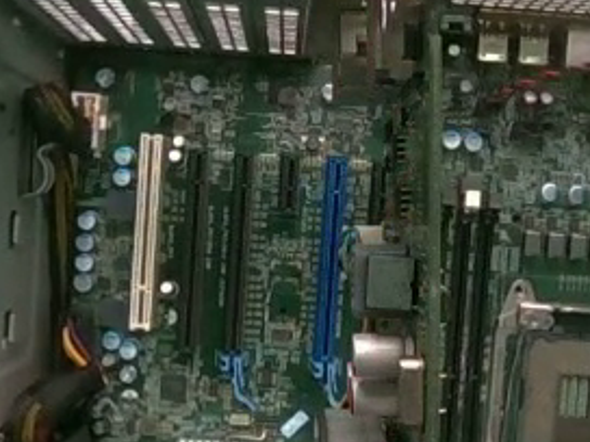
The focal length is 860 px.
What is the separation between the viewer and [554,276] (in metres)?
0.383

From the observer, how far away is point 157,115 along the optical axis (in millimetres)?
383

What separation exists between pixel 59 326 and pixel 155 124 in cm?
9.8

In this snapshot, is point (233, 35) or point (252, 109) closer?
point (233, 35)

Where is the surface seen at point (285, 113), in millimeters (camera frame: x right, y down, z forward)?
(-4, -48, 384)

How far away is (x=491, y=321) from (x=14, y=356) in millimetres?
205

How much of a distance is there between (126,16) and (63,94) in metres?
0.037

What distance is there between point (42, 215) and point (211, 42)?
101mm

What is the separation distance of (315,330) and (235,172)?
0.079 m

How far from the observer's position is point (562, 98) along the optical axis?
38.2 cm

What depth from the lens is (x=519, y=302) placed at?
15.07 inches

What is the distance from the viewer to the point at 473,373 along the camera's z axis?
15.03 inches

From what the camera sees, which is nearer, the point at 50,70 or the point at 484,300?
the point at 50,70

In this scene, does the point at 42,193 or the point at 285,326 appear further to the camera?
the point at 285,326

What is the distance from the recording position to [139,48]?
381mm

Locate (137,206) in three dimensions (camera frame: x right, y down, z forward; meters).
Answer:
(-0.067, -0.006, 0.369)

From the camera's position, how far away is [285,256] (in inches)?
15.09

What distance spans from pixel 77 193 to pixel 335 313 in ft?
0.412

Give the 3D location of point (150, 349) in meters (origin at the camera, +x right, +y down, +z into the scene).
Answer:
(-0.064, 0.058, 0.381)

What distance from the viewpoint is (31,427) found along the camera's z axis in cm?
31.3

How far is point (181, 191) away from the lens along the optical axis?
381mm
